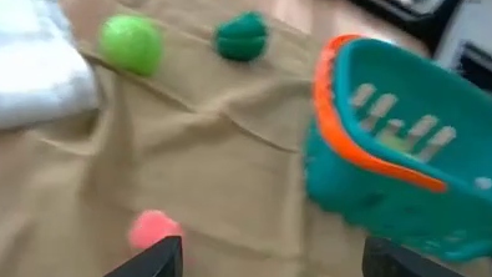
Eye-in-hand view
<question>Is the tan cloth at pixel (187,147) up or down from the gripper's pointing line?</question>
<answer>Down.</answer>
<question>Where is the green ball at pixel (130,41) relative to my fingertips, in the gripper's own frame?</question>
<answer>Left by 4.0 inches; up by 2.1 inches; forward by 9.7 inches.</answer>
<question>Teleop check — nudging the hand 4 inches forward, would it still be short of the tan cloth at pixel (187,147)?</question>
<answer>Yes.</answer>
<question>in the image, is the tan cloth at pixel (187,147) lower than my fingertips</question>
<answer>No.</answer>
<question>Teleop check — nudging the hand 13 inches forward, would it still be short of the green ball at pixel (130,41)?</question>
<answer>No.</answer>
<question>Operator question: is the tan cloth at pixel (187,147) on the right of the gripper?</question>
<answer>No.</answer>
